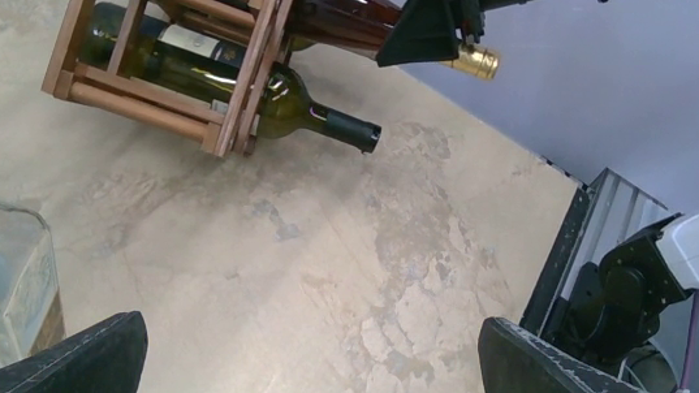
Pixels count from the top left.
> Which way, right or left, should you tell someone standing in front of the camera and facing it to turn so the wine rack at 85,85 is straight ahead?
right
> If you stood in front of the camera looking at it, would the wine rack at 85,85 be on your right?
yes
